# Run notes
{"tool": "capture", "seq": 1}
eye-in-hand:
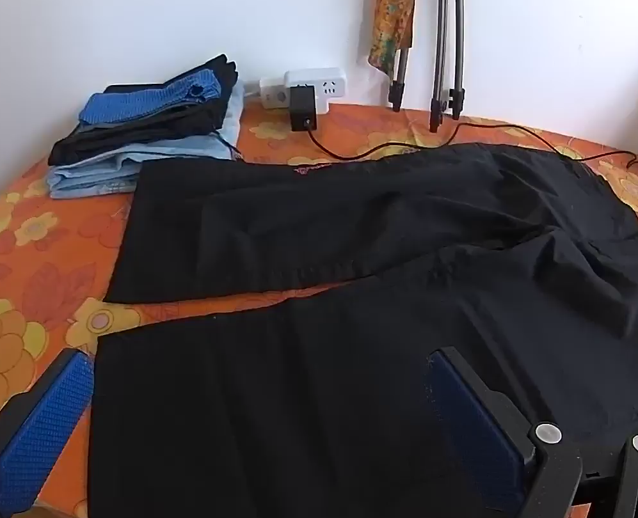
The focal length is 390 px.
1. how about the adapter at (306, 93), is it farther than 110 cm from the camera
no
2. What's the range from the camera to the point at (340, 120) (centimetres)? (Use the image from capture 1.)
57.5
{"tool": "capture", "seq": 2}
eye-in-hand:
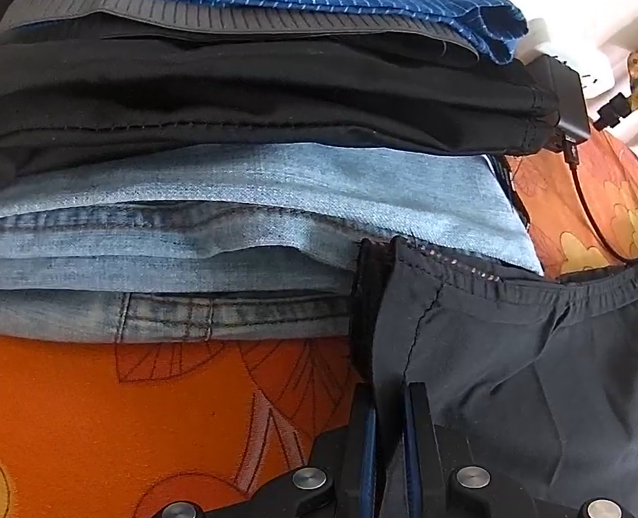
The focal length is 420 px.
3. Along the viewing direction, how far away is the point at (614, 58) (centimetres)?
30.8
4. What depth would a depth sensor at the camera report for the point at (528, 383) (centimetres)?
14.9
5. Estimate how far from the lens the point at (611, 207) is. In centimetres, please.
29.3
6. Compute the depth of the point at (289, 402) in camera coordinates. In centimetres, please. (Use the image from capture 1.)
23.9
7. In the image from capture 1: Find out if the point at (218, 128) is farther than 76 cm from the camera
no
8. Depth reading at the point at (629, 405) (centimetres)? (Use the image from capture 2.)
16.3
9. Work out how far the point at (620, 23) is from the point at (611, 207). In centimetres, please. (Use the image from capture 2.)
18.3
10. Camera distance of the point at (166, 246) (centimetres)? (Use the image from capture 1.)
34.2
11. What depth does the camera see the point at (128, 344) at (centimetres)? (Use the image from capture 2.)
12.2
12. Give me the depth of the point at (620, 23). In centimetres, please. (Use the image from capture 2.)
27.1
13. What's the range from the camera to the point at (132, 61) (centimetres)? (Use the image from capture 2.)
9.1
